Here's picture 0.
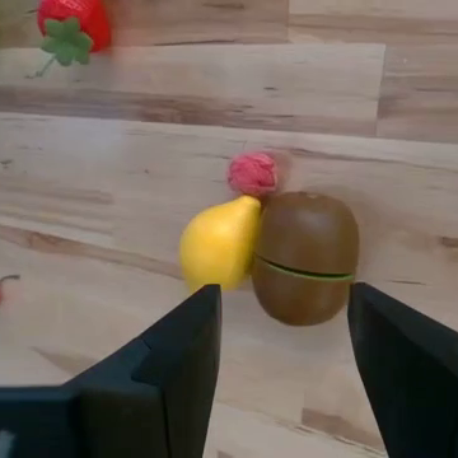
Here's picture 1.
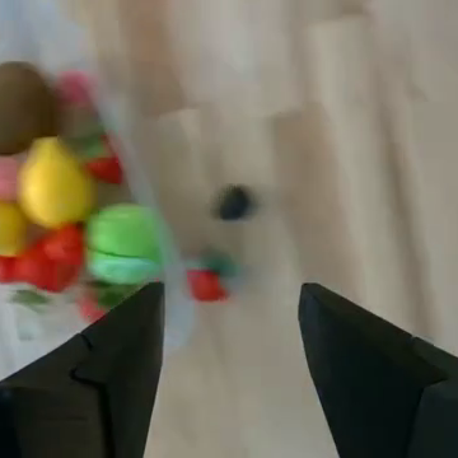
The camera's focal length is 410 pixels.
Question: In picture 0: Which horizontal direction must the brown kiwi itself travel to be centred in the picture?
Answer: left

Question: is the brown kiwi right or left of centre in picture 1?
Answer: left

